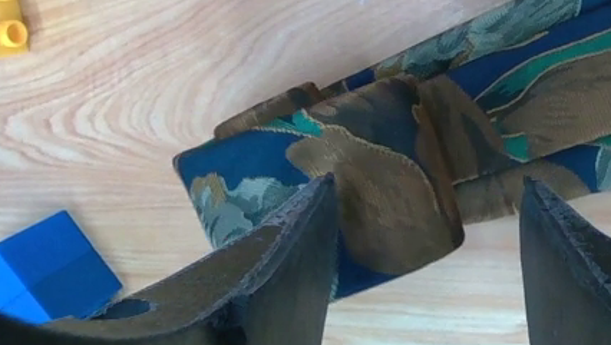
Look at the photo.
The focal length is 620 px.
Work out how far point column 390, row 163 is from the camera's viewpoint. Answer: 15.0 centimeters.
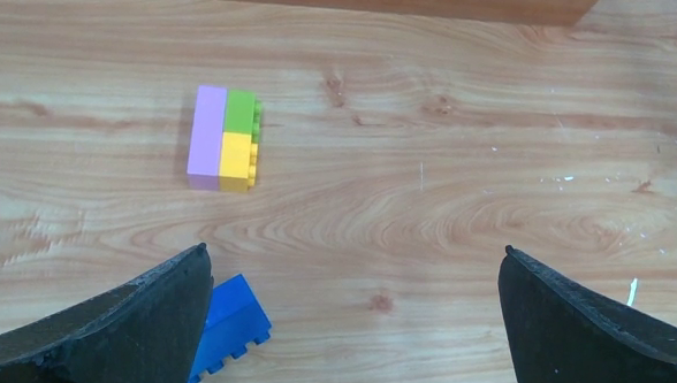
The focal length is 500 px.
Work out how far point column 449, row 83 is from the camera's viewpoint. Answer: 42.0 centimeters.
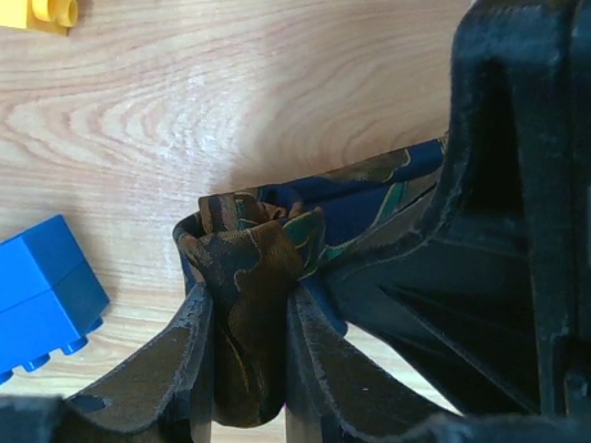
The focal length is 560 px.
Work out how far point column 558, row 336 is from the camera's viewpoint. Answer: 8.2 centimeters.
